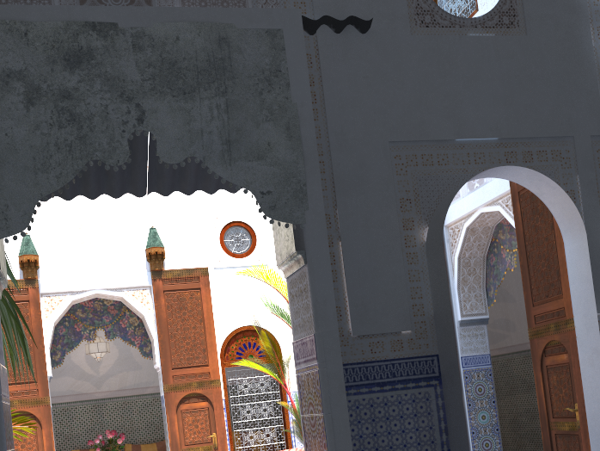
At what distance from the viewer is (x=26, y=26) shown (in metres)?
2.63

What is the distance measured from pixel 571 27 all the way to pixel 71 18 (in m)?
2.18

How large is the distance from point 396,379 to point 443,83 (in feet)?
4.15

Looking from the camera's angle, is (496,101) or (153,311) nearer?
(496,101)

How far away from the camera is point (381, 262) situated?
310cm

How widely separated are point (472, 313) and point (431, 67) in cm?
337

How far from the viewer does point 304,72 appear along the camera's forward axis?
9.49ft

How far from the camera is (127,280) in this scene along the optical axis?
7368 mm

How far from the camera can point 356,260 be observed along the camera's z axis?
307 cm

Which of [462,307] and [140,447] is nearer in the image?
[462,307]

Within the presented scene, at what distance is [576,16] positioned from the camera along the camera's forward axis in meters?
3.66

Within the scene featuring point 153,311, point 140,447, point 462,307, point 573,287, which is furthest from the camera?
point 140,447

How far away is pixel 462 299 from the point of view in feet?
20.8

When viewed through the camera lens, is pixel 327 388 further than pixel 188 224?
No

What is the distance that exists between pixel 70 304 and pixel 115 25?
195 inches

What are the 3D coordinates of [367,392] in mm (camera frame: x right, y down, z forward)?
(271, 657, 2949)

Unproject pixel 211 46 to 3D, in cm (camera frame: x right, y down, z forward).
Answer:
(-31, -62, 281)

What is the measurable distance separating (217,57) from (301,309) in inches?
36.8

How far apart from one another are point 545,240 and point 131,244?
160 inches

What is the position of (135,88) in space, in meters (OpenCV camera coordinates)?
(-0.57, -0.46, 2.69)

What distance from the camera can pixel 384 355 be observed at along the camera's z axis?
118 inches

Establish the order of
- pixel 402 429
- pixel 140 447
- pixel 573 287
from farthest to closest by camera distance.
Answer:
pixel 140 447
pixel 573 287
pixel 402 429

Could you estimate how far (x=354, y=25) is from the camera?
332 centimetres
